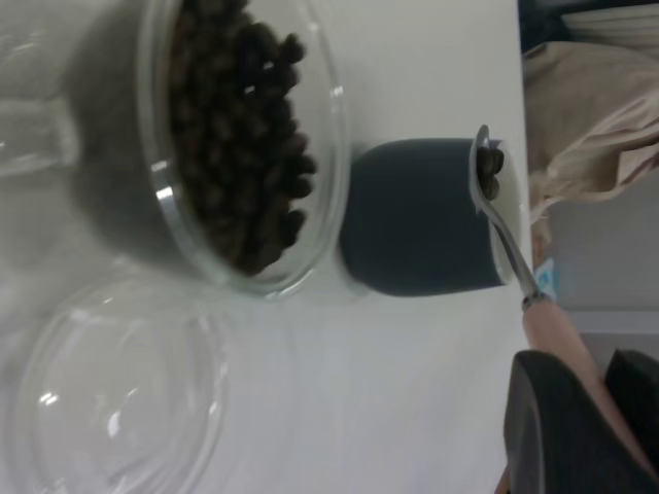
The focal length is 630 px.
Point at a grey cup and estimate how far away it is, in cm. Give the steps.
Position in the image: (417, 221)
Opposite edges: (402, 141), (425, 295)
Size in the image = sqrt((425 - 402)^2 + (295 - 141)^2) = 156 px
Real size: about 8.8 cm
Distance from the camera = focal length * real size / size in the image = 630 * 8.8 / 156 = 35.5 cm
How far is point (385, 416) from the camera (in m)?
0.422
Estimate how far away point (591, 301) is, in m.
1.584
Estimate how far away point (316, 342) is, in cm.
34.1
